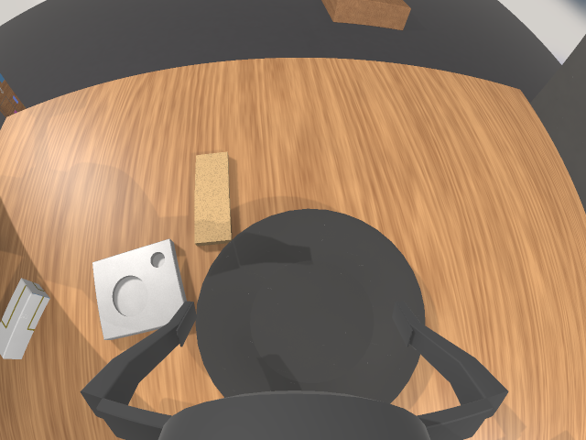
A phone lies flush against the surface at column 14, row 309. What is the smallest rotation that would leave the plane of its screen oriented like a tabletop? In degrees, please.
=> about 0°
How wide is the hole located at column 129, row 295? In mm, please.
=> about 30 mm
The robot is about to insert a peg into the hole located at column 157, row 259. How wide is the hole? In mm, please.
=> about 12 mm
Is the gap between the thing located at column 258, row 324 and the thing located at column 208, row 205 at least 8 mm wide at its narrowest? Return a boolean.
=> true
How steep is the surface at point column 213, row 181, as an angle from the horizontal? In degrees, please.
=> about 0°
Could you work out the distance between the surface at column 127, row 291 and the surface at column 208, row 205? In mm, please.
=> about 90 mm
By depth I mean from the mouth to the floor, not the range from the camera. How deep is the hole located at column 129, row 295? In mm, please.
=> about 3 mm
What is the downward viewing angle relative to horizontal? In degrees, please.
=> about 67°
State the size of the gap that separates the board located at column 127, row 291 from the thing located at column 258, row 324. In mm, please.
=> about 12 mm
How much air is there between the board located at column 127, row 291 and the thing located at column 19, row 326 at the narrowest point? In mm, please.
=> about 58 mm
